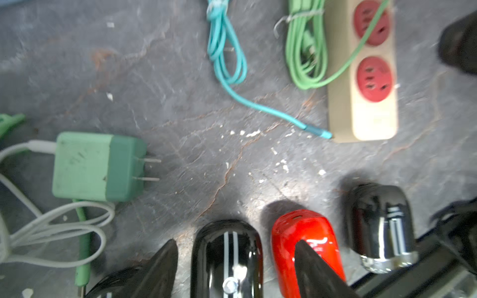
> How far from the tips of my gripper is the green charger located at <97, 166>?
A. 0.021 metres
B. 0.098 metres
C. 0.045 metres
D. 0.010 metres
B.
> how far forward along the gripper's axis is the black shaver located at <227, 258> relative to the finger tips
0.011 metres.
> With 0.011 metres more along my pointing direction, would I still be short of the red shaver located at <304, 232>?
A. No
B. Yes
B.
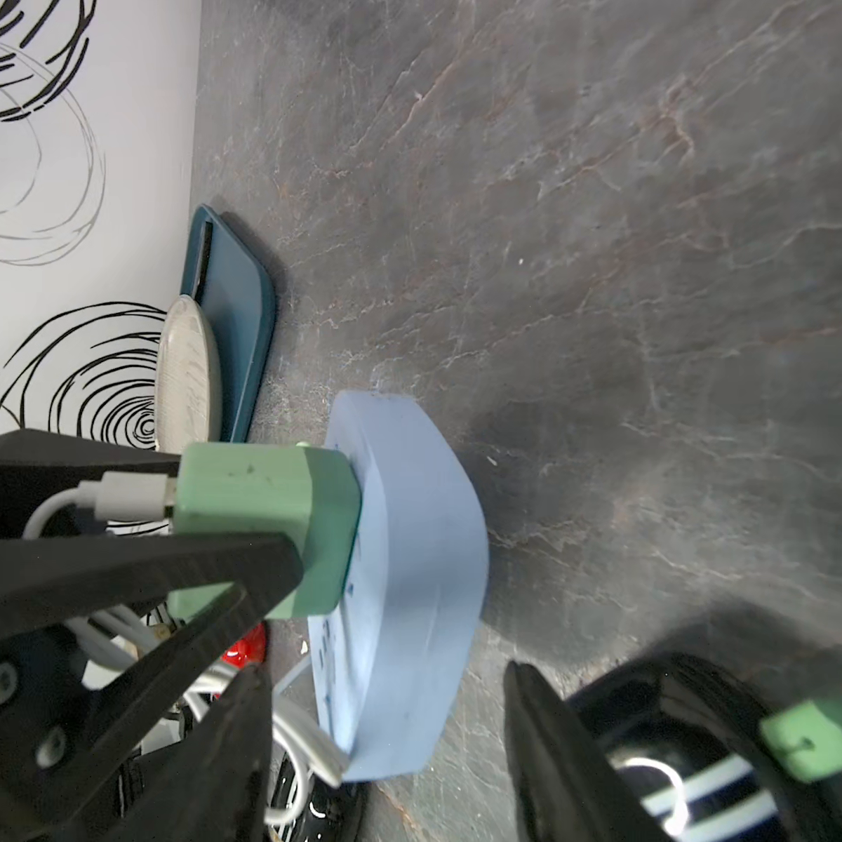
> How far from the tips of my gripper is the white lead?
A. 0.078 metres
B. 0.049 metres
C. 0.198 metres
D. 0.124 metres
A.
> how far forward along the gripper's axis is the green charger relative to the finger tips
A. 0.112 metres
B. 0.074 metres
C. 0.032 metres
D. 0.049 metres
C.
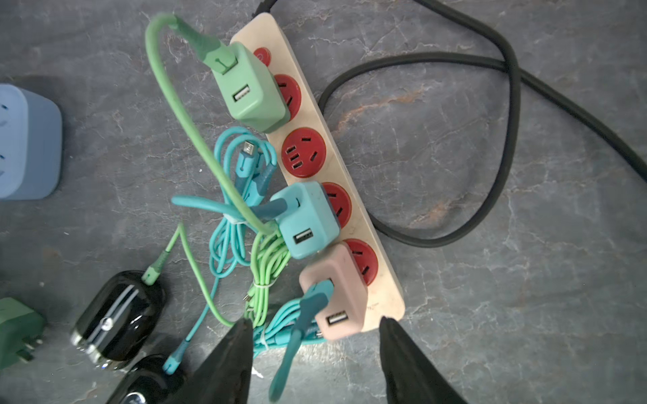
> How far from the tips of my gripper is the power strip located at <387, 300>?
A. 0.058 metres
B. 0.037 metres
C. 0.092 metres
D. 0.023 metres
C.
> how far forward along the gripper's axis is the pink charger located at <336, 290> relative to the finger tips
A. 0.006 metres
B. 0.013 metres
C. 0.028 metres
C.
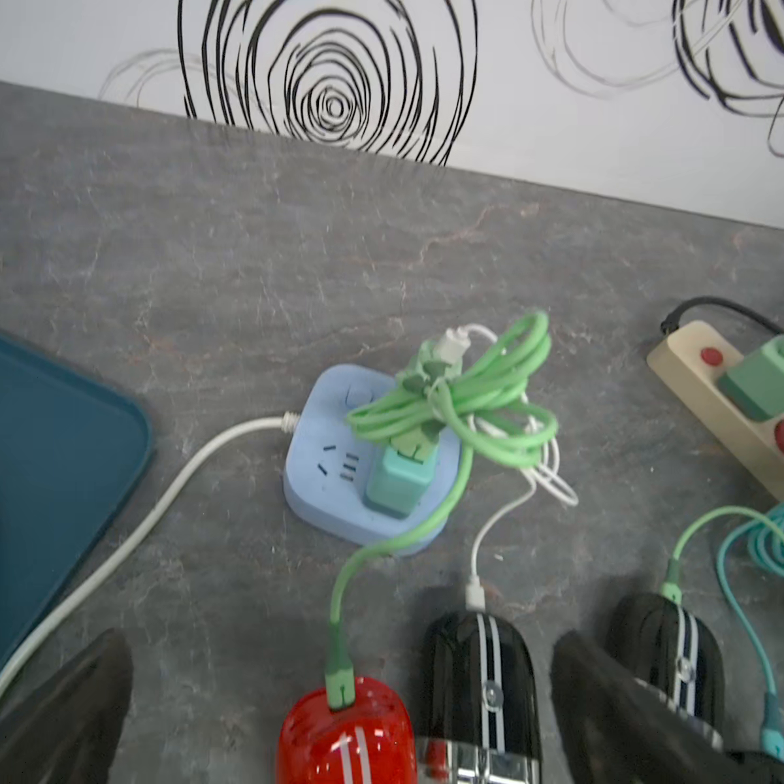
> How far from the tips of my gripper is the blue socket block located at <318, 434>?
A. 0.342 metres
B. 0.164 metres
B.
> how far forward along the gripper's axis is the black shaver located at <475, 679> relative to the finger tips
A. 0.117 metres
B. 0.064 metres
B.
